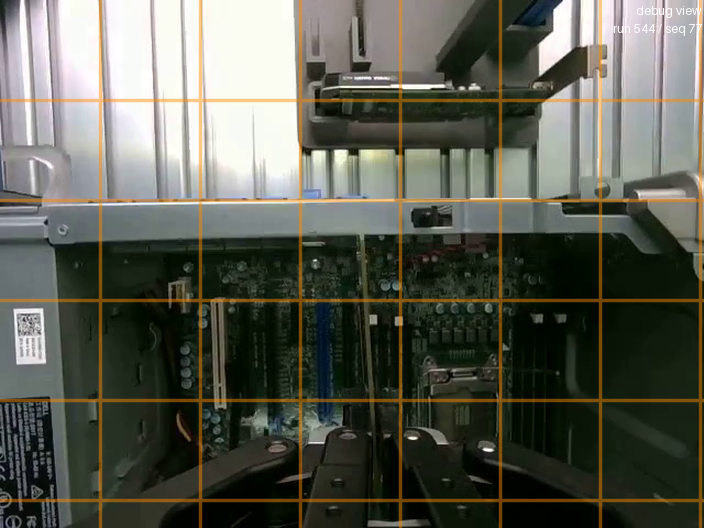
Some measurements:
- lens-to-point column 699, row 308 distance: 245 mm.
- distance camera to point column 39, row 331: 198 mm.
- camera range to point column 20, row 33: 339 mm.
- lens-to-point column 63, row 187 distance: 341 mm.
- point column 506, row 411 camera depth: 375 mm.
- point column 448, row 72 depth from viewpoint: 353 mm.
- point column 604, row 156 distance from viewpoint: 380 mm.
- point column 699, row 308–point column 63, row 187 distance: 447 mm.
